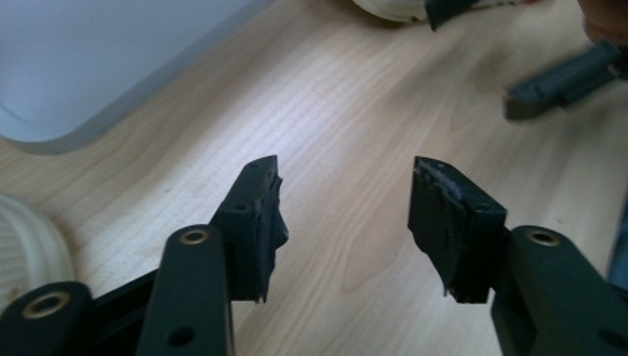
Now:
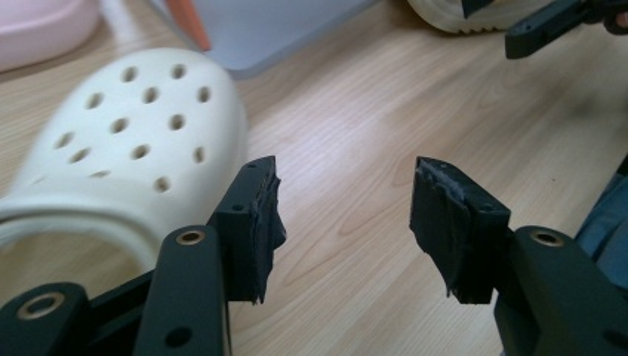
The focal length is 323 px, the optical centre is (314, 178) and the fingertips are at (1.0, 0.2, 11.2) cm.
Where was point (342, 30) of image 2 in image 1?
[242, 38]
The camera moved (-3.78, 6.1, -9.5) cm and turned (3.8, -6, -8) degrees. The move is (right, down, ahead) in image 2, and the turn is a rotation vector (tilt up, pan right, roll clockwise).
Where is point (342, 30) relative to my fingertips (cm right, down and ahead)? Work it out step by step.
Match in image 1: (242, 38)
Lens distortion: small
Corrected for the turn = (242, 38) rotated by (-3.8, 6, 8) degrees = (296, 59)
Disparity in x = 296 - 342 = -46 px
Pixels from centre = 296 - 314 = -18 px
Depth = (focal length * move right - pixels from centre * move ahead) / disparity = (323 * (-3.78) - (-18) * (-9.5)) / (-46) = (-1220.94 - 171) / (-46) = -1391.94 / (-46) = 30.3 cm
Right of the camera = (x - centre x) * depth / focal length = (342 - 314) * 30.3 / 323 = 2.6 cm
Down from the camera = (y - centre y) * depth / focal length = (30 - 178) * 30.3 / 323 = -13.9 cm
From the fingertips = (right, down, depth) - fingertips = (2.6, -13.9, 30.3) - (1.0, 0.2, 11.2) = (1.6, -14.1, 19.1) cm
Would closing now pinch that exact spot? no
